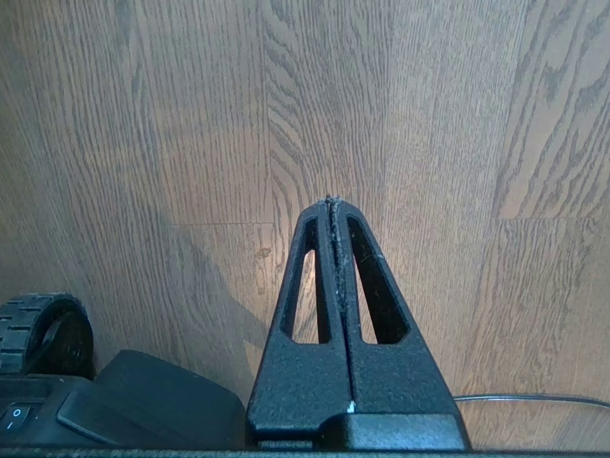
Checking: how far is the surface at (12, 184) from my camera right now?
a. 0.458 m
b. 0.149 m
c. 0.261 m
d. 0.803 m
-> a.
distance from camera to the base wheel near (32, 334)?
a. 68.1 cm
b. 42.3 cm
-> b.
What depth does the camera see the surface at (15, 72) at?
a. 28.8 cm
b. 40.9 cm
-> b.
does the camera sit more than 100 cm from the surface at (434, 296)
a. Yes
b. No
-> b.
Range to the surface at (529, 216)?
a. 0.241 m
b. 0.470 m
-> b.
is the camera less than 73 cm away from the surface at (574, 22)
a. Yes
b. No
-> a.
